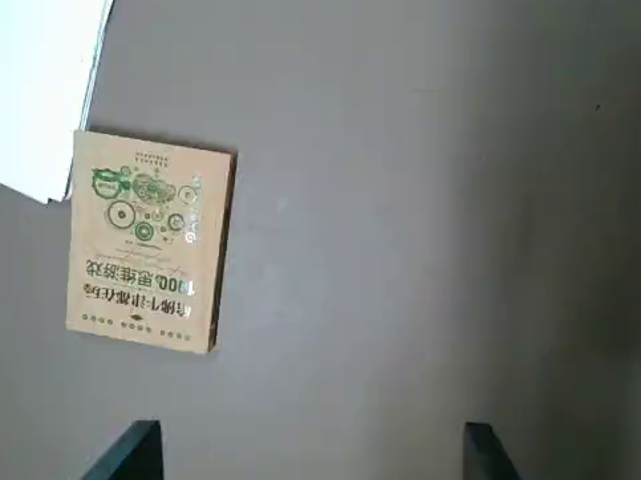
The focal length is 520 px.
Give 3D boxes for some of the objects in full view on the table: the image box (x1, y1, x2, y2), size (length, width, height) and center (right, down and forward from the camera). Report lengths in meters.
1. tan book: [66, 131, 234, 353]; [0.228, 0.176, 0.021]; [-0.194, 0.006, 0.586] m

